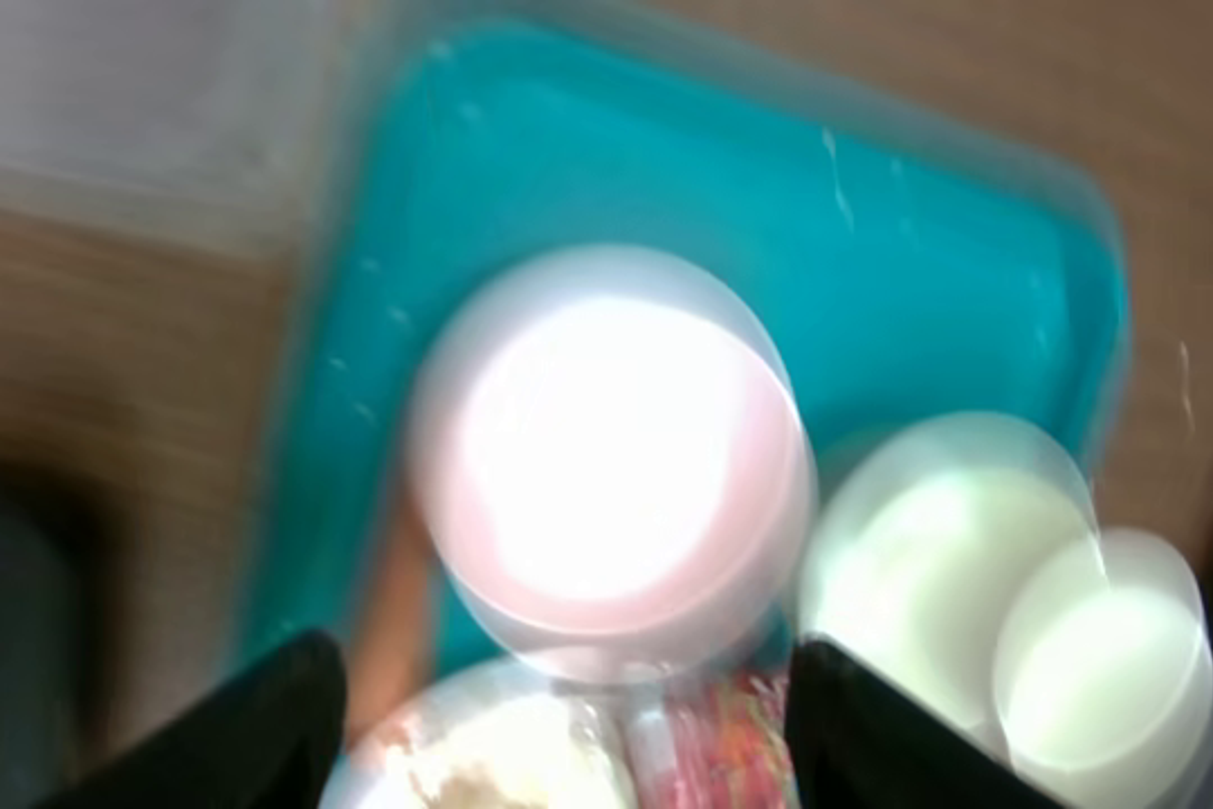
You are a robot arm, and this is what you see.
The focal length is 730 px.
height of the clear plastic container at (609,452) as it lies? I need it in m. 0.050
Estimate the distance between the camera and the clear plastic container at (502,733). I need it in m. 0.270
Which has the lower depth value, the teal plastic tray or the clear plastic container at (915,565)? clear plastic container
